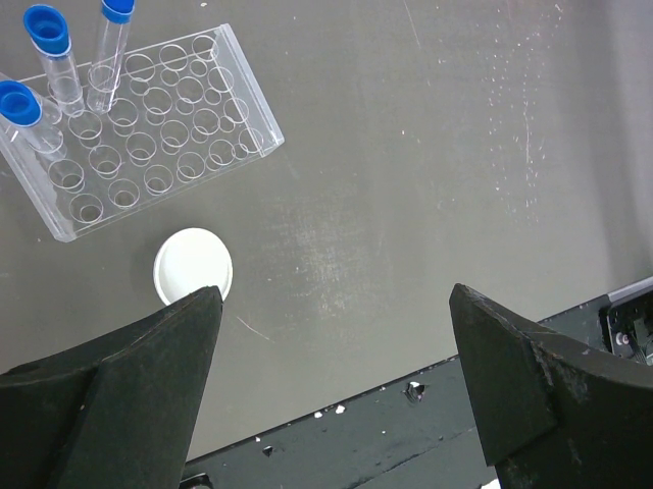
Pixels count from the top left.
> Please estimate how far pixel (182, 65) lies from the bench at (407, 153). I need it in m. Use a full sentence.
The actual distance between pixel (182, 65) and the bench at (407, 153) is close to 0.18 m.
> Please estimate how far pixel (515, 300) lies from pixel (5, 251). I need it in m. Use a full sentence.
The actual distance between pixel (515, 300) and pixel (5, 251) is close to 0.38 m.
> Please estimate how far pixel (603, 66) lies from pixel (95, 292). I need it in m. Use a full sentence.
The actual distance between pixel (603, 66) and pixel (95, 292) is close to 0.54 m.
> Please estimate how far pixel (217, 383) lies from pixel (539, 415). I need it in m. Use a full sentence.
The actual distance between pixel (217, 383) and pixel (539, 415) is close to 0.21 m.
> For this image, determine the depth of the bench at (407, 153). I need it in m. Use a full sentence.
From the look of it, the bench at (407, 153) is 0.32 m from the camera.
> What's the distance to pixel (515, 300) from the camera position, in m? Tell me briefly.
The z-distance from the camera to pixel (515, 300) is 0.37 m.
